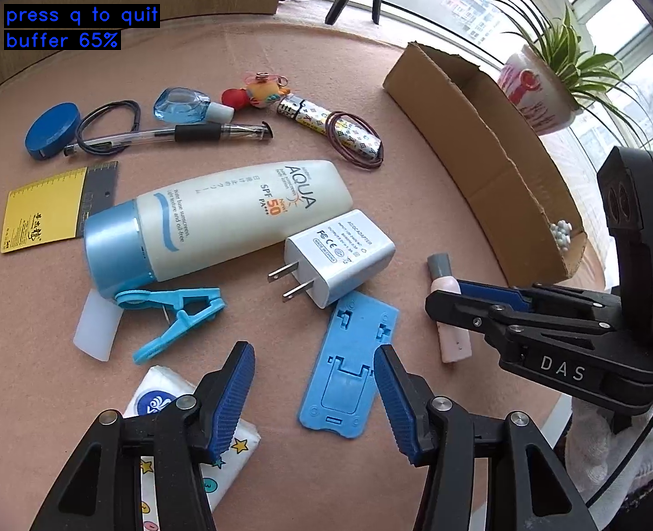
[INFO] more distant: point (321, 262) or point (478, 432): Point (321, 262).
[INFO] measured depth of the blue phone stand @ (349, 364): 13.8 centimetres.
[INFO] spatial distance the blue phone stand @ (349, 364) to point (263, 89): 18.7 centimetres.
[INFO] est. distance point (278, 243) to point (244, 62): 18.4 centimetres.
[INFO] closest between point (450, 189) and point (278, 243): Point (278, 243).
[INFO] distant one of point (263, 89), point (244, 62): Point (244, 62).
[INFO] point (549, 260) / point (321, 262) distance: 18.8 centimetres.
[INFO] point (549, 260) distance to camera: 17.2 centimetres.
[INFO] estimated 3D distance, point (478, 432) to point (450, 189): 21.3 centimetres.
